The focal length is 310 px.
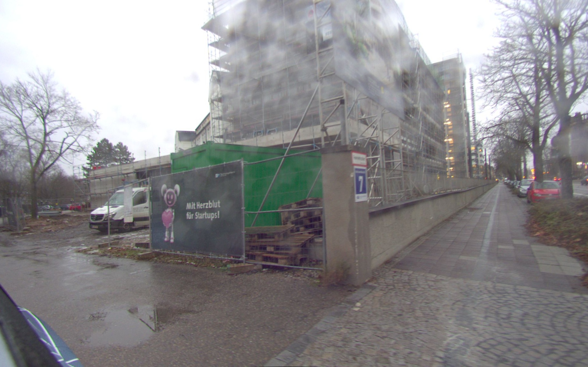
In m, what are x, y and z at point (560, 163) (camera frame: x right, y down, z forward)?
(10.41, -0.69, 11.72)

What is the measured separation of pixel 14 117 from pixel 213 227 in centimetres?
2538

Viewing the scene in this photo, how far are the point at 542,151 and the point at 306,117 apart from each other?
24.1m

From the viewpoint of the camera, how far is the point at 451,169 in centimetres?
6759

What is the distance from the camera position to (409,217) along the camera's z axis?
22.5ft

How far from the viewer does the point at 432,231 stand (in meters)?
8.92

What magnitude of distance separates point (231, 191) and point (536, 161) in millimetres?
25502

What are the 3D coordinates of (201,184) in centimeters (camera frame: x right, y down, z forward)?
(-182, 5, 635)

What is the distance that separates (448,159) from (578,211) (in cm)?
6477

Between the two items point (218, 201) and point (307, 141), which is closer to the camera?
point (218, 201)

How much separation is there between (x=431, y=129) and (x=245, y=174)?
2381 inches

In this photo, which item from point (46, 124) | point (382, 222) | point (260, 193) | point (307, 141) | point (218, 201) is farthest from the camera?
point (46, 124)

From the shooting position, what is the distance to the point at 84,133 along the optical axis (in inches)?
968

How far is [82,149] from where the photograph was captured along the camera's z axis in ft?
80.5

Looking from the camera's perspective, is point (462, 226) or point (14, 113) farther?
point (14, 113)

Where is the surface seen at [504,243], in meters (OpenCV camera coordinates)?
(4.98, 1.38, 7.06)

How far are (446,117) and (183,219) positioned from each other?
73003 millimetres

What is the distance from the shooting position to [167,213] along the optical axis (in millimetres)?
7195

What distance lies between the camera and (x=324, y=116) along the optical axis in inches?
241

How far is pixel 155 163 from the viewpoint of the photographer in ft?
110

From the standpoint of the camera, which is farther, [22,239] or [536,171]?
[536,171]

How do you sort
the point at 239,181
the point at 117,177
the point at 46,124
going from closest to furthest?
the point at 239,181, the point at 46,124, the point at 117,177

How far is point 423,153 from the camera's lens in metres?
42.0
